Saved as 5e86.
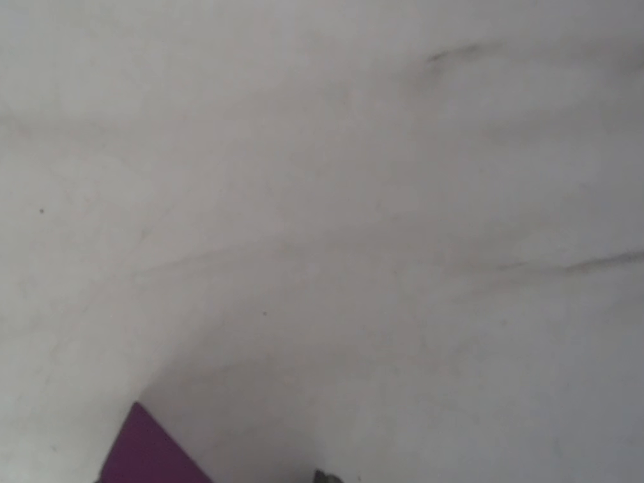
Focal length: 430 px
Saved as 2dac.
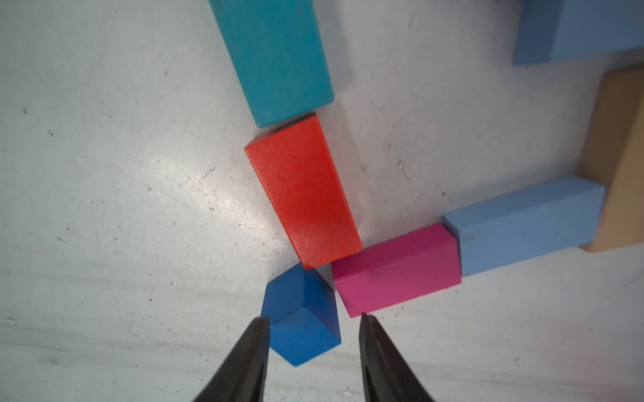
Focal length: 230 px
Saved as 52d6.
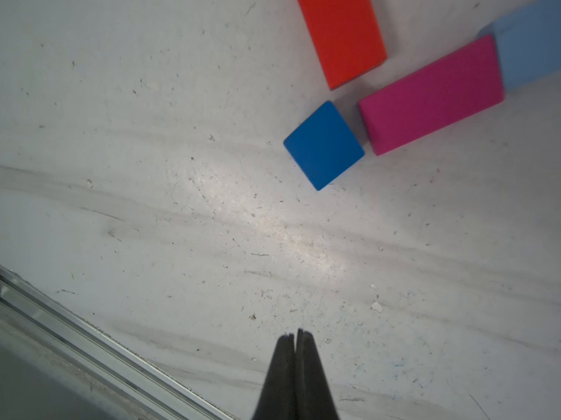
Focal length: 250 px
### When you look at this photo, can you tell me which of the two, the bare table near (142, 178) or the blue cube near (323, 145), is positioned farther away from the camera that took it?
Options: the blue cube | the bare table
the bare table

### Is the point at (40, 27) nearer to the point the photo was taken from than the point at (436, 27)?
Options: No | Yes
No

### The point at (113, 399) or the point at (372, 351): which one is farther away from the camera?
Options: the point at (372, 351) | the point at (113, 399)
the point at (113, 399)

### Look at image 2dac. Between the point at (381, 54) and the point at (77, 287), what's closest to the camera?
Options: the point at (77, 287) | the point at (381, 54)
the point at (381, 54)

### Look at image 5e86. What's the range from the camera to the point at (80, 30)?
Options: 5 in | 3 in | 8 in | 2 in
3 in

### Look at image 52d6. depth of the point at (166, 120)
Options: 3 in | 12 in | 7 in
7 in

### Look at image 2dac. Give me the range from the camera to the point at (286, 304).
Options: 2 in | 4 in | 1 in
4 in

